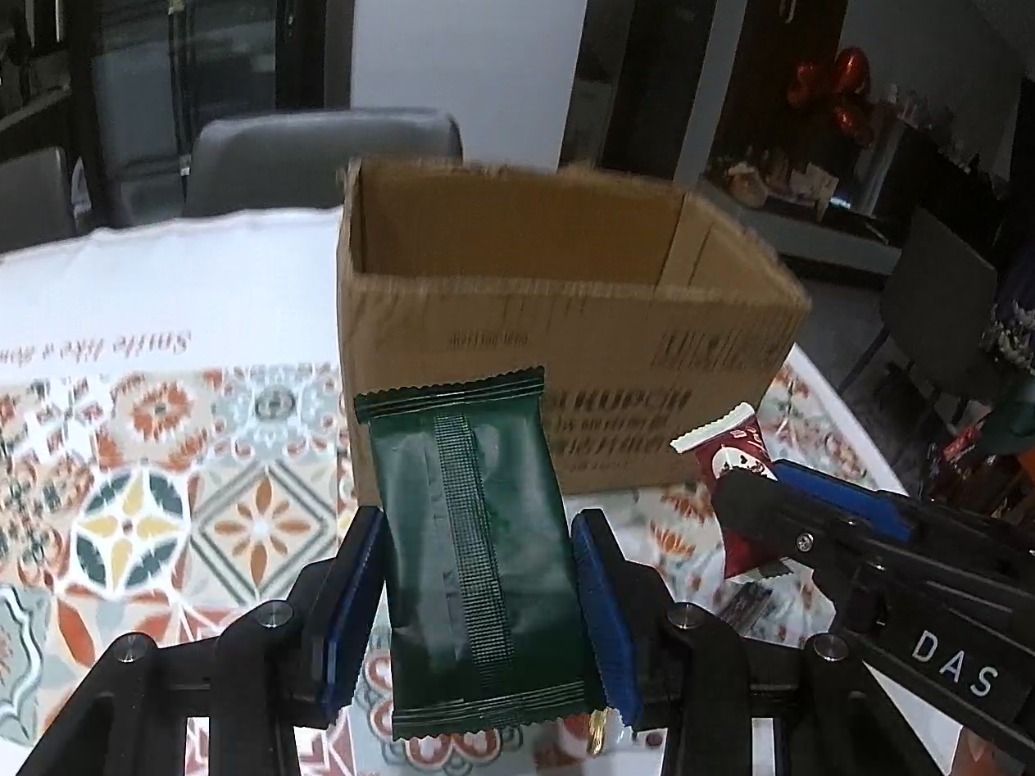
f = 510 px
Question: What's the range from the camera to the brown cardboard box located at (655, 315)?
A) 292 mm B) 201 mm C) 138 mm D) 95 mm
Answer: B)

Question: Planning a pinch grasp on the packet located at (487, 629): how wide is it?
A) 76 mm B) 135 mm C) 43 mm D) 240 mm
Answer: C)

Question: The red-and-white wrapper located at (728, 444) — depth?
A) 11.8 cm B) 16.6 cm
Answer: B)

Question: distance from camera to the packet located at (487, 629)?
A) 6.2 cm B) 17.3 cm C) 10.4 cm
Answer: C)

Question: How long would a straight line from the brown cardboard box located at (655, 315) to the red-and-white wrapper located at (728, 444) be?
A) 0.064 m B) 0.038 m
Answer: A)

